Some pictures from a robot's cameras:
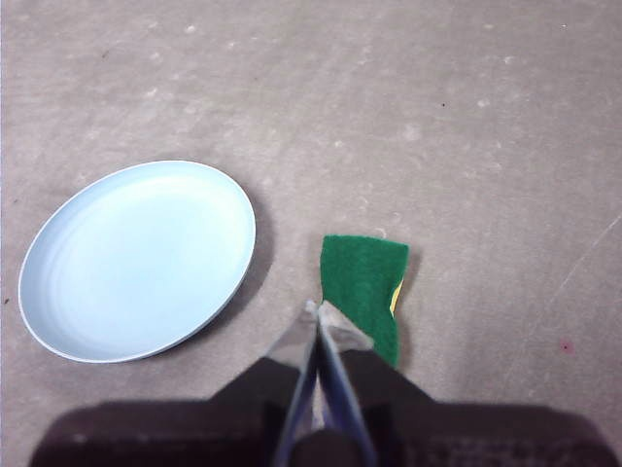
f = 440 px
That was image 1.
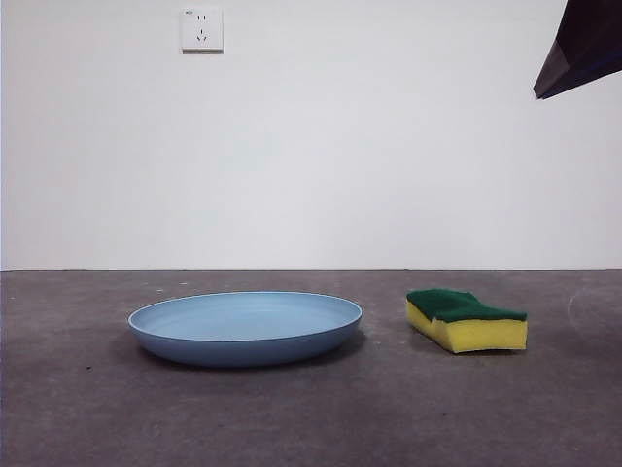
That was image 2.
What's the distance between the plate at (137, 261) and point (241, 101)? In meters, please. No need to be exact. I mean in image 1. 0.23
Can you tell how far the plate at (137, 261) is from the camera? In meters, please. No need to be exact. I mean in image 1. 0.38
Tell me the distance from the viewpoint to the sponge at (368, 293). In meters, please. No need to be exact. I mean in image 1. 0.31
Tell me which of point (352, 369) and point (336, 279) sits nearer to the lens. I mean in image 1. point (352, 369)
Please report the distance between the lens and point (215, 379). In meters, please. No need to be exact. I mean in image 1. 0.32
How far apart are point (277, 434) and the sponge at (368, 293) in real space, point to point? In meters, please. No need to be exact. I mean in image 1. 0.25
